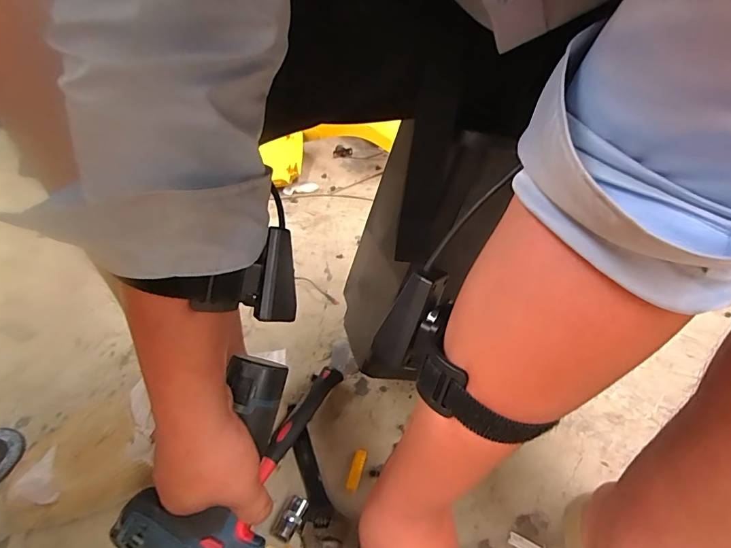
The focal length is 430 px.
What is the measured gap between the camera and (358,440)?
518 millimetres

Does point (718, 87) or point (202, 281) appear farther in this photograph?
point (202, 281)

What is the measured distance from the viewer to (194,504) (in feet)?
1.032

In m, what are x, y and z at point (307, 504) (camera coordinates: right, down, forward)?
(-0.059, 0.238, 0.442)

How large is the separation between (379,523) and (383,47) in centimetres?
35.4

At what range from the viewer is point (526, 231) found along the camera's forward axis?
7.95 inches

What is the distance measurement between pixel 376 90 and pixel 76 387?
574 millimetres

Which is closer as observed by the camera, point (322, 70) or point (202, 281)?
point (202, 281)

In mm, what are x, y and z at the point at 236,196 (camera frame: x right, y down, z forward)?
(-74, -45, 247)

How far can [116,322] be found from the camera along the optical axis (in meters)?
0.718

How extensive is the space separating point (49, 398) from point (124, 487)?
0.235 metres

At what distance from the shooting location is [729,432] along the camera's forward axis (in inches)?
8.47

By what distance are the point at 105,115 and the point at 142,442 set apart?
13.28 inches

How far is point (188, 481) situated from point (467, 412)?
204 millimetres

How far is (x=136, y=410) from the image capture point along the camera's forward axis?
0.445 meters

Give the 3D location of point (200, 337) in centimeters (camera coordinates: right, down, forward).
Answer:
(-10.5, 4.0, 27.2)

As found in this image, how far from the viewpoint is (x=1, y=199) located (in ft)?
4.180

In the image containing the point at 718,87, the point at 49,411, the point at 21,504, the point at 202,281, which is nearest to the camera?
the point at 718,87

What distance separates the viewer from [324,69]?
0.332 m

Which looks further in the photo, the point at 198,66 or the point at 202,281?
the point at 202,281

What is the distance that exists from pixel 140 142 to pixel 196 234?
5.3 centimetres

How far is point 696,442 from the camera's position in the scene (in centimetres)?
23.8

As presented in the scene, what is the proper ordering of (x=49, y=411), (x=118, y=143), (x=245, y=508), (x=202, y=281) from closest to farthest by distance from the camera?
(x=118, y=143) < (x=202, y=281) < (x=245, y=508) < (x=49, y=411)
